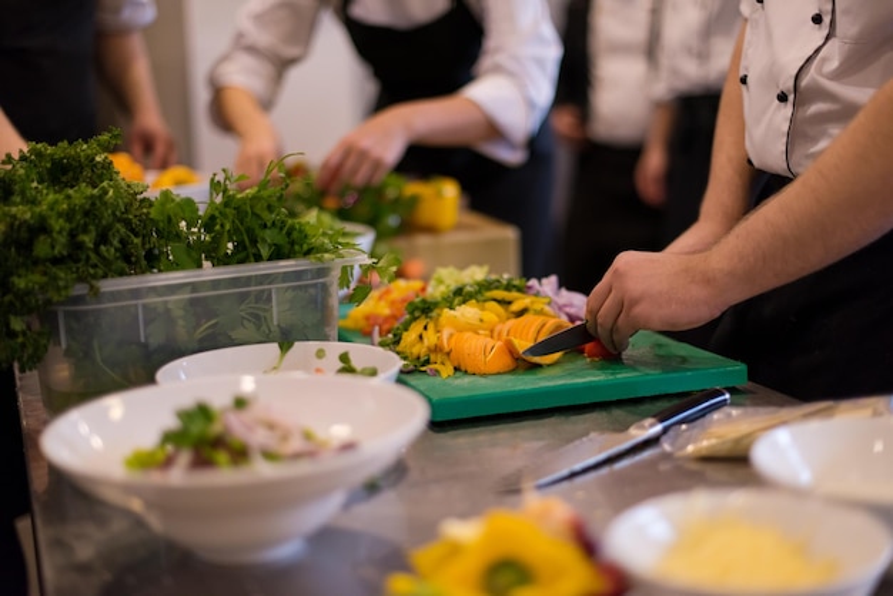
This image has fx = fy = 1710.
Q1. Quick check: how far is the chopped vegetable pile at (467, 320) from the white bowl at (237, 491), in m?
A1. 0.48 m.

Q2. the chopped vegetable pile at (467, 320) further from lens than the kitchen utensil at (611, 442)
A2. Yes.

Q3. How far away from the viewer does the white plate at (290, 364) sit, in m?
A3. 1.40 m.

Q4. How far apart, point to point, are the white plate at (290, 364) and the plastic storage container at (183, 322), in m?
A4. 0.09 m.

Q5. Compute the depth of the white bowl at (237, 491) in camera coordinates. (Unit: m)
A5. 1.05 m.

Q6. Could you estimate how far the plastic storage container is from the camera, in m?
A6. 1.39 m.

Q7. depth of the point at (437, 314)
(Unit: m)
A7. 1.51 m.

